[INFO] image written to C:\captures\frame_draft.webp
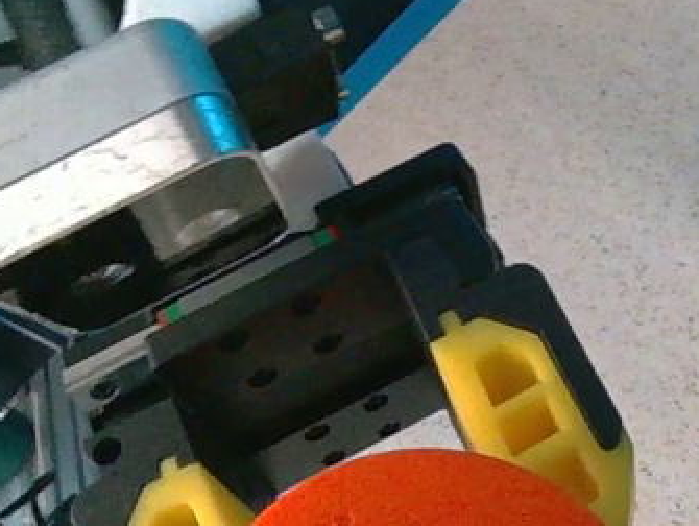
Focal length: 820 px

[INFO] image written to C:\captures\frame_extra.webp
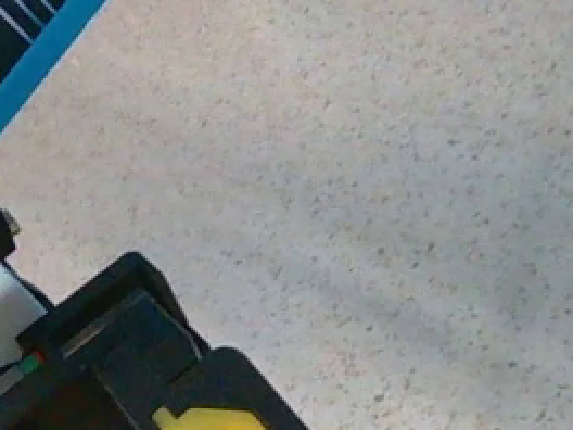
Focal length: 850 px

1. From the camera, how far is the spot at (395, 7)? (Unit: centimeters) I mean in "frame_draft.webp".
79.4 cm
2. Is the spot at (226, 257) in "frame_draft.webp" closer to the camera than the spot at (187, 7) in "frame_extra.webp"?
yes
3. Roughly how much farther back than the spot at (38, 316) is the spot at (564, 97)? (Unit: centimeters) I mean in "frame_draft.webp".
44.3 cm
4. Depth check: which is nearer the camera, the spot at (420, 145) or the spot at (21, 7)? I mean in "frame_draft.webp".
the spot at (21, 7)
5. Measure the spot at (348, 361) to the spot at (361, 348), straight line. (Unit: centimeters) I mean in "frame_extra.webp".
0.9 cm
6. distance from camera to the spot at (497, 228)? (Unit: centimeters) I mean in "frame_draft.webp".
54.1 cm
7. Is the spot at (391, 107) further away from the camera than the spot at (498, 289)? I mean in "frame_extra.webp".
yes
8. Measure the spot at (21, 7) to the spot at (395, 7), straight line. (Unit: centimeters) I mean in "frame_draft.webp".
65.2 cm
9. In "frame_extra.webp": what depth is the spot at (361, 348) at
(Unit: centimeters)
43.4 cm
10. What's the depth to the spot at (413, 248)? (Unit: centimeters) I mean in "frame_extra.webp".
45.3 cm
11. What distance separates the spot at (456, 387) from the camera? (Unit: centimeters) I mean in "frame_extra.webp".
39.8 cm
